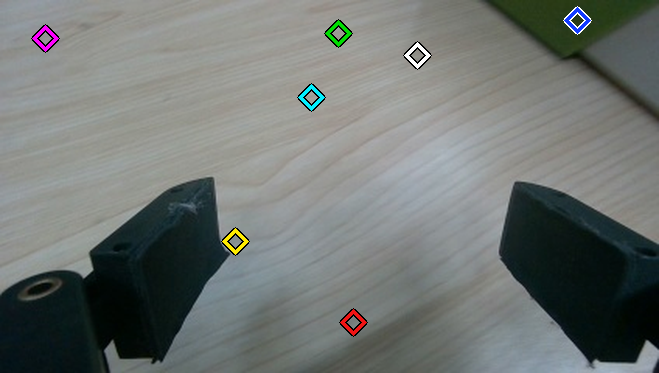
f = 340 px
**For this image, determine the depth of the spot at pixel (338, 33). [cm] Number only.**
19.8

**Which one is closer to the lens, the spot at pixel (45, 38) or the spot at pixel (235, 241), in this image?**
spot at pixel (235, 241)

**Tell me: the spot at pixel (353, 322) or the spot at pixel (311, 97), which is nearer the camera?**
spot at pixel (353, 322)

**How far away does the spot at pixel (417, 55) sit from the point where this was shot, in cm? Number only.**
18.7

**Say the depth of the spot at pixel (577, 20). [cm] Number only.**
16.5

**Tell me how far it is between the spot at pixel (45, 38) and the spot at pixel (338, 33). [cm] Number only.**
17.5

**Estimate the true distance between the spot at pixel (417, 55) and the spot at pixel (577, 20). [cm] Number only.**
7.7

